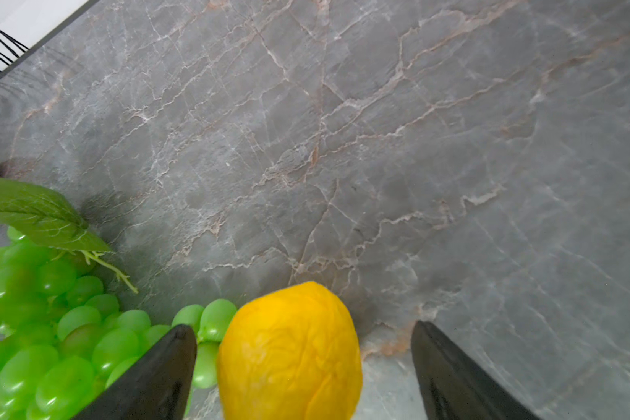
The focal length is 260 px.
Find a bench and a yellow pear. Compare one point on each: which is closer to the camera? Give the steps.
Bench: pixel (420, 120), depth ≈ 11.8 cm
Yellow pear: pixel (289, 358), depth ≈ 7.8 cm
Comparison: 7.8 < 11.8
Answer: yellow pear
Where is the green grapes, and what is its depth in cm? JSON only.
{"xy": [62, 342], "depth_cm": 12.0}
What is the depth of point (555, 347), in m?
0.094
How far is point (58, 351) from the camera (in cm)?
11.7
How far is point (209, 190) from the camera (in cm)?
15.3
